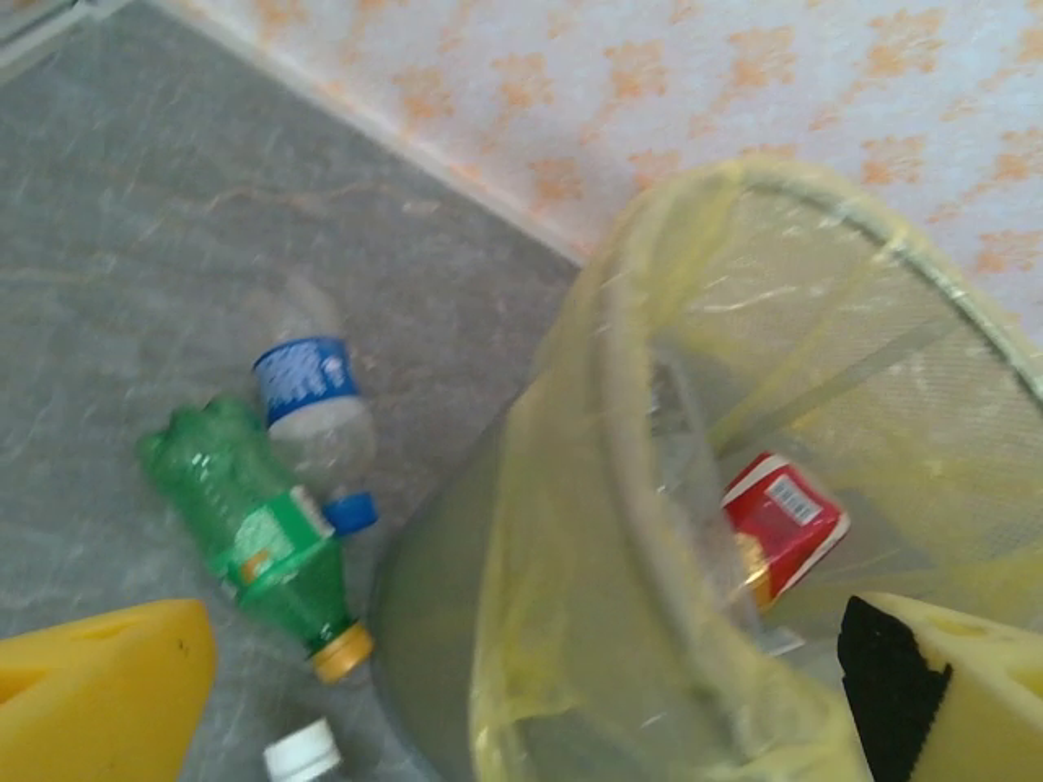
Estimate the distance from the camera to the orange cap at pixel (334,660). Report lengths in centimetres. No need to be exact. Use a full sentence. Relative to the camera, the orange cap at pixel (334,660) sits at a depth of 32cm.
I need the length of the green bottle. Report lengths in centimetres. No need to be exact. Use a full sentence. Taking its longest dimension, the green bottle measures about 16cm.
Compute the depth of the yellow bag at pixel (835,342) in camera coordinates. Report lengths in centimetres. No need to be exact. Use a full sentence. The yellow bag at pixel (835,342) has a depth from the camera of 32cm.
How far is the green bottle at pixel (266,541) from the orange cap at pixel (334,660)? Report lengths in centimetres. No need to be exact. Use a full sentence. The real-world distance between the green bottle at pixel (266,541) and the orange cap at pixel (334,660) is approximately 7cm.
